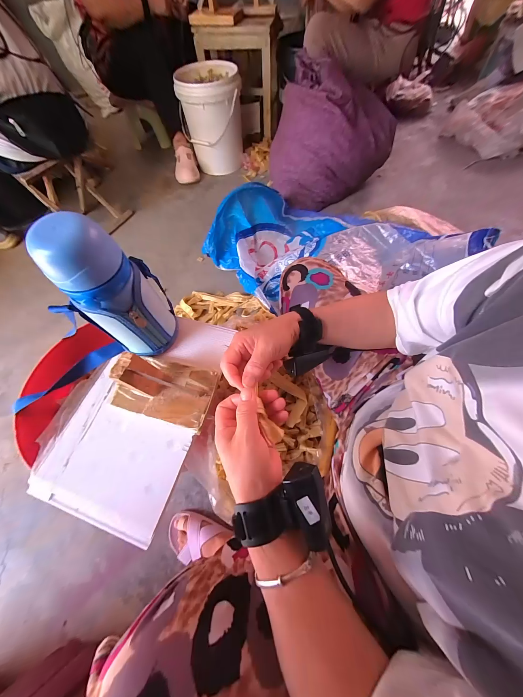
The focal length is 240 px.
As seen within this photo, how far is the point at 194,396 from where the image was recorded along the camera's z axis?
0.344 metres

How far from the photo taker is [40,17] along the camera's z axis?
1407 millimetres

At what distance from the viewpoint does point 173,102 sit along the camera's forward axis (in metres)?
1.281

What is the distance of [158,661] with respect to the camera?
0.192m

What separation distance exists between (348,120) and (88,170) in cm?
135.3

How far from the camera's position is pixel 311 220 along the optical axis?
0.946 meters

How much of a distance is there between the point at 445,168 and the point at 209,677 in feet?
6.048

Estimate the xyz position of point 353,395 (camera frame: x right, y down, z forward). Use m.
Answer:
(0.168, 0.085, 0.433)

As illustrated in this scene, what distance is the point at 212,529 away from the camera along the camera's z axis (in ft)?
1.808

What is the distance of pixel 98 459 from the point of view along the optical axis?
32.8 cm

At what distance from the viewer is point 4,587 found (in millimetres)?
548

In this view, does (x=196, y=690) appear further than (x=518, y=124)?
No

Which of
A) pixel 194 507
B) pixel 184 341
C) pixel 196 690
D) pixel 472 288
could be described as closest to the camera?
pixel 196 690

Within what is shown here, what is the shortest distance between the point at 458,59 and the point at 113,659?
3059mm

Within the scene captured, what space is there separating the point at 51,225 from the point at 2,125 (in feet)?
3.044

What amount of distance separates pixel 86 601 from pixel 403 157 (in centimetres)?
207.9

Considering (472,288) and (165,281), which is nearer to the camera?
(472,288)

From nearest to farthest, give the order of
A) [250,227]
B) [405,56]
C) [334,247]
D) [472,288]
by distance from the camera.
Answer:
[472,288], [334,247], [250,227], [405,56]

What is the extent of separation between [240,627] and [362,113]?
146.3cm

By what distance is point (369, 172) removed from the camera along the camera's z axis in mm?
1096

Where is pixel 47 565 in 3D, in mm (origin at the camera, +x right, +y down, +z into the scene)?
(-507, 513, 562)

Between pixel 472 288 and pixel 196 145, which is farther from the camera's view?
pixel 196 145

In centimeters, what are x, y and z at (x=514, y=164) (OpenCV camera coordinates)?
(124.6, -90.6, 117.1)
